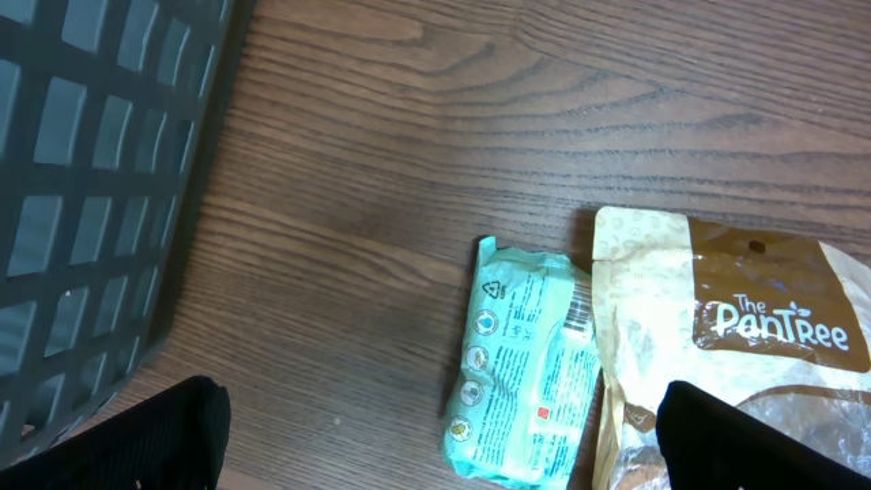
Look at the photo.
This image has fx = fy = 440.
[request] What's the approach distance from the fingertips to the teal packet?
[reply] I'd say 0.098 meters.
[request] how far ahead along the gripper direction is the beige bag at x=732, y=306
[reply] The beige bag is 0.096 meters ahead.
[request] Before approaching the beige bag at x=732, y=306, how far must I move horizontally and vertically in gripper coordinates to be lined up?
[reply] Go 0.134 meters to the right and 0.040 meters down.
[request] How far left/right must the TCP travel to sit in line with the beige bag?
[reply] Should be 0.134 meters to the right.
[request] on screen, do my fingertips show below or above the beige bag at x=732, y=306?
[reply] The fingertips appear below the beige bag at x=732, y=306 in the image.
